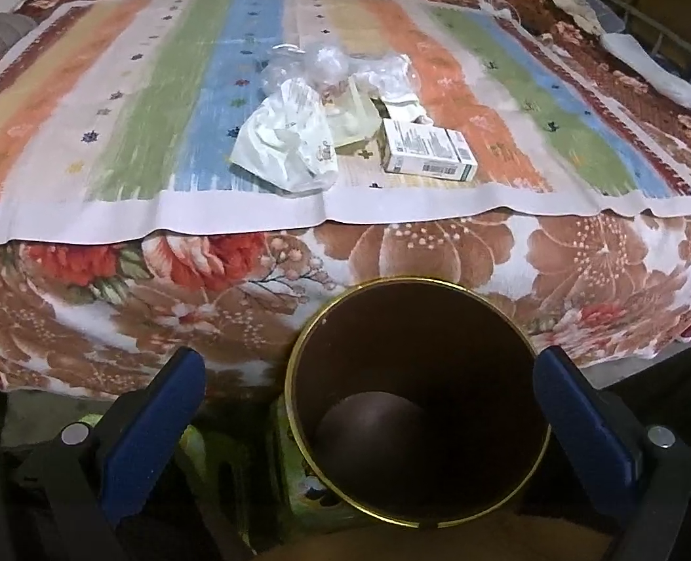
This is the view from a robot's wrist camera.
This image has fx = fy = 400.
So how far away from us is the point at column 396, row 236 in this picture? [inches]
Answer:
Maybe 14.8 inches.
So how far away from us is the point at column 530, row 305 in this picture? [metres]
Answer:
The depth is 0.446 metres.
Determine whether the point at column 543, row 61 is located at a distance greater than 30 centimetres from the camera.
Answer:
yes
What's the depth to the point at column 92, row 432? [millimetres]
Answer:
It's 70 millimetres away.
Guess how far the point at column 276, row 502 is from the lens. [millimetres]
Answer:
That's 552 millimetres.
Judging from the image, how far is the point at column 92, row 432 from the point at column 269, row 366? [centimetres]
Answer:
Somewhere around 43.0 centimetres.
